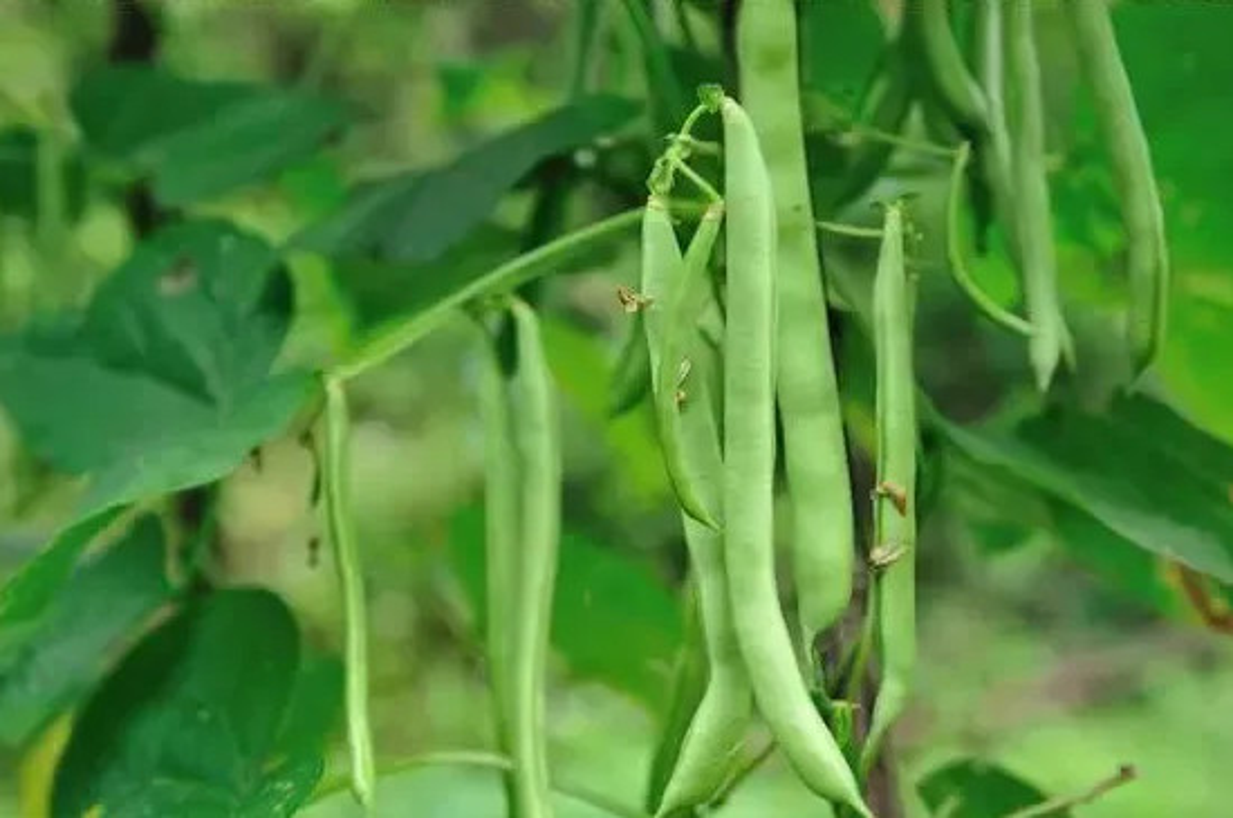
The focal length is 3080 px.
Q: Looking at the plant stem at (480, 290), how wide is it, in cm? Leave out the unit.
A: 0.4
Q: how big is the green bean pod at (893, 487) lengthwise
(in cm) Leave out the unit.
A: 11.5
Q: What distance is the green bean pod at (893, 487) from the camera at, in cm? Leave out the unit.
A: 62.3
